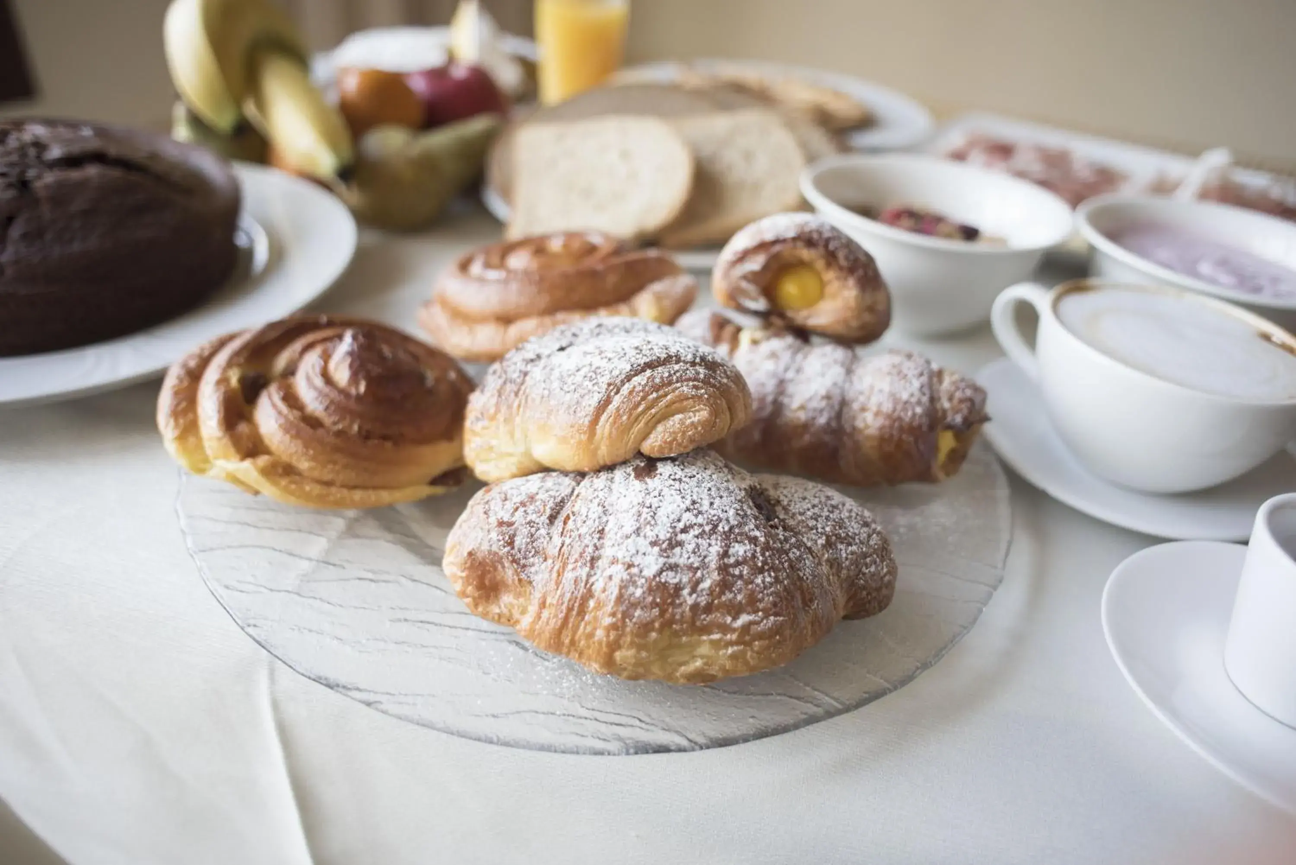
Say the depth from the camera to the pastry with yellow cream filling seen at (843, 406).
Roughly 39.6 centimetres
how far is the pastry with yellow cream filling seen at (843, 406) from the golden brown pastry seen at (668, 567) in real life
Roughly 12.0 centimetres
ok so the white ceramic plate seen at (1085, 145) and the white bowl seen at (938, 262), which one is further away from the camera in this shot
The white ceramic plate
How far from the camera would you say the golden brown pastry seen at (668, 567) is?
Roughly 30.9 centimetres
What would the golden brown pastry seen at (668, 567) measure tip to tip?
Roughly 13.3 centimetres
